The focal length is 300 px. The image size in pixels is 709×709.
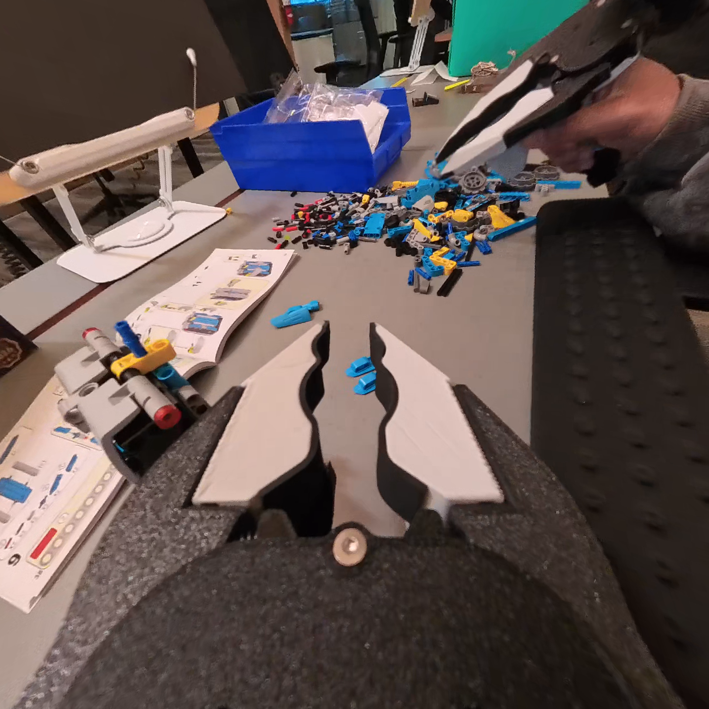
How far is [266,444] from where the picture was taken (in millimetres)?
75

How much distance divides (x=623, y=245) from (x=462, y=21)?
4.031 feet

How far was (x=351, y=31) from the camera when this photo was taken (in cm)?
467.4

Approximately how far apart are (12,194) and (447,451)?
18.13 inches

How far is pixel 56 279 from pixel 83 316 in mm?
138

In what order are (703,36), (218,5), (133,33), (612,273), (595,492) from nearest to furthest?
1. (595,492)
2. (612,273)
3. (133,33)
4. (703,36)
5. (218,5)

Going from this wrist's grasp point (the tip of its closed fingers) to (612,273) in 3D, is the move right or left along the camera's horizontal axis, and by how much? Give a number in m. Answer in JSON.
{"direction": "right", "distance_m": 0.227}

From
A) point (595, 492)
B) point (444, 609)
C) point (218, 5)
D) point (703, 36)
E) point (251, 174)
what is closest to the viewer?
point (444, 609)

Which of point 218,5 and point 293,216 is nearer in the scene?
point 293,216

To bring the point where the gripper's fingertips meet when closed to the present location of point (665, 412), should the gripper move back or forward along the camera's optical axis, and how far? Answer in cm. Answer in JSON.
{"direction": "forward", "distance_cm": 2.3}

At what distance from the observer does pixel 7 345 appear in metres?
0.294

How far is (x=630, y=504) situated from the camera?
0.487 feet

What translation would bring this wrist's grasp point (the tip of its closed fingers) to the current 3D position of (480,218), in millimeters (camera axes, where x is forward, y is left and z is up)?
(226, -161, 159)

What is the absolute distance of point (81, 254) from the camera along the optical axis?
17.83 inches

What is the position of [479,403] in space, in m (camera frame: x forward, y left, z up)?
(0.088, -0.037, -0.014)

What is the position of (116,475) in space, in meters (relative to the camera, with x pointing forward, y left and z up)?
(0.205, 0.164, -0.083)

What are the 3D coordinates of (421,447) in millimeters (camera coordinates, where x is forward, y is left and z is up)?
(74, -17, -23)

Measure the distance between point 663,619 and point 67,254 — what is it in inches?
27.91

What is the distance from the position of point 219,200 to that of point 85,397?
1.796 feet

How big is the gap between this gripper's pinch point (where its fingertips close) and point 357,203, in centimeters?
36.1

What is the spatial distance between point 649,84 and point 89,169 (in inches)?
20.99

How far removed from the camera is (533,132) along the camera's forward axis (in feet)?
0.831

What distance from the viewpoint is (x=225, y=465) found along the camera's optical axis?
70 mm

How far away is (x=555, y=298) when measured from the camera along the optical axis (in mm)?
255

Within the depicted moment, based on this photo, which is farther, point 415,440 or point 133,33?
point 133,33

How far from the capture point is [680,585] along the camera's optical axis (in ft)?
0.416
